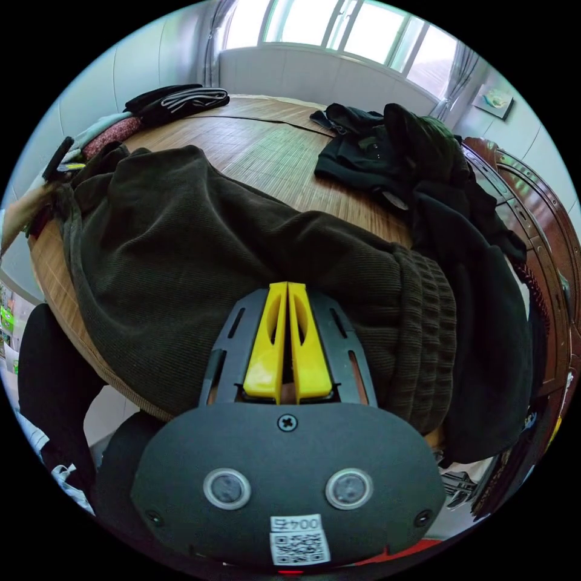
1. What distance is pixel column 242, row 311 from the camera at? I need it in centimetres. Use a full sentence.
The range from the camera to pixel column 242, row 311 is 11.8 cm.
2. How far is pixel column 347, row 344 from where the picture was taken? I need it in centimetres. Use a full sentence.
The estimated depth of pixel column 347, row 344 from the camera is 9.3 cm.
3. Could you estimate how far pixel column 285, row 168 is from the camera? I need it in centimetres. Use a full sentence.
The camera sees pixel column 285, row 168 at a depth of 26.3 cm.
